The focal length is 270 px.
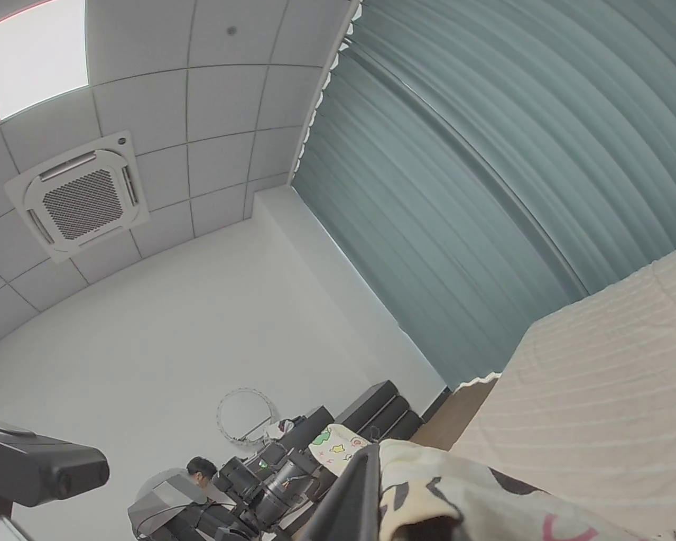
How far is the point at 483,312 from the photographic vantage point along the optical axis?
1888 mm

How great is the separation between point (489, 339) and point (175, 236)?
3.149m

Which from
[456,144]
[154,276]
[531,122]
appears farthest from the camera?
[154,276]

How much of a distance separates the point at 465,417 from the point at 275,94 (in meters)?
3.055

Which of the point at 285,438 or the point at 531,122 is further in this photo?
the point at 285,438

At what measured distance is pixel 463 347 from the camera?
2167 mm

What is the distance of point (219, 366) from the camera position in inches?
90.66

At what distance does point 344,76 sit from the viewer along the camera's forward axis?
6.737ft

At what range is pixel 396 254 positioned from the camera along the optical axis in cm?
237.9

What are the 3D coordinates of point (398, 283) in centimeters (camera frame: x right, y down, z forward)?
(55.9, 11.8, 247.8)

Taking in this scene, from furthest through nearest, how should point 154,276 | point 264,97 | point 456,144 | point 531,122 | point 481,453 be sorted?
point 154,276 → point 264,97 → point 456,144 → point 531,122 → point 481,453

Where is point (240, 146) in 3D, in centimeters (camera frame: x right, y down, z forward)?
(-88.9, -111.7, 234.0)

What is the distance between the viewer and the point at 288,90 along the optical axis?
213.5 cm

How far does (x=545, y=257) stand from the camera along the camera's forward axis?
4.542 ft

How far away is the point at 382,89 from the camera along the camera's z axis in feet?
6.050

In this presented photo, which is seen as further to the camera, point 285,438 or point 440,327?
point 440,327

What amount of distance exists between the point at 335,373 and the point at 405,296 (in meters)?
1.019

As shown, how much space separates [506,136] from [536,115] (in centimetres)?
21.3

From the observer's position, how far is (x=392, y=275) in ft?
8.196

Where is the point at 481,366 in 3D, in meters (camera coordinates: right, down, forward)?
(1.238, 0.817, 2.067)

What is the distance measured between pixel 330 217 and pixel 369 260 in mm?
644

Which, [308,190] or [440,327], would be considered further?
[308,190]

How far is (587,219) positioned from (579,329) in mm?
689
